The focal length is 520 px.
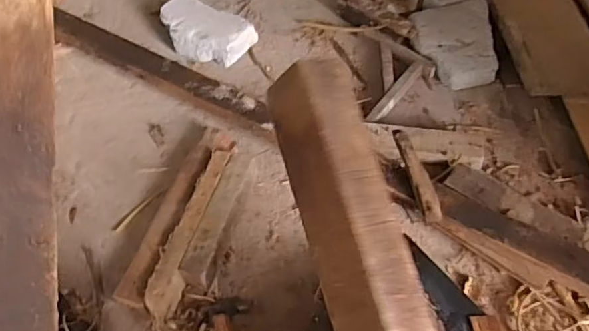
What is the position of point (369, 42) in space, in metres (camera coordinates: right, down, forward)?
(0.173, -0.284, 1.206)

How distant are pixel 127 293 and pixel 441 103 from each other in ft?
2.41

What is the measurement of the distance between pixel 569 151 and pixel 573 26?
312 millimetres

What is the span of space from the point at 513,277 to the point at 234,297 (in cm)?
46.8

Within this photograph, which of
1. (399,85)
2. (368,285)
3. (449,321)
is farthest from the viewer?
(399,85)

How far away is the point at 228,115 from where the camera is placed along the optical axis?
1.01 m

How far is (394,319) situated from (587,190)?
30.52 inches

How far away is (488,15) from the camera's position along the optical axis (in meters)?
1.16

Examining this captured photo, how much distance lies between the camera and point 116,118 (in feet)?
3.59

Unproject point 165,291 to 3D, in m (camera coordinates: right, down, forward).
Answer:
(-0.206, 0.202, 0.833)

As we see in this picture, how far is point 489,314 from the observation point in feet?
2.84

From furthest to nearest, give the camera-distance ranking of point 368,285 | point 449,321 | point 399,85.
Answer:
point 399,85 → point 449,321 → point 368,285

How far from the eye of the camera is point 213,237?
876 mm

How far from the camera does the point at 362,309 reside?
0.39 metres

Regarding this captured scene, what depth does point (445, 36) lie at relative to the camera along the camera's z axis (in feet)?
3.77

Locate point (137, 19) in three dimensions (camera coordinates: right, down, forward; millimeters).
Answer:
(-384, -355, 1254)

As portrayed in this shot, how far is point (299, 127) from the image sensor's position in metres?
0.43

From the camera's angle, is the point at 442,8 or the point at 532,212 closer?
the point at 532,212

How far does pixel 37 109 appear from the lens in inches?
14.74

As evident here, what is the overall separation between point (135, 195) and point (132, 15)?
51.2cm

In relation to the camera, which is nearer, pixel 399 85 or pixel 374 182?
pixel 374 182

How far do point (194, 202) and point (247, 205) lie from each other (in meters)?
0.10
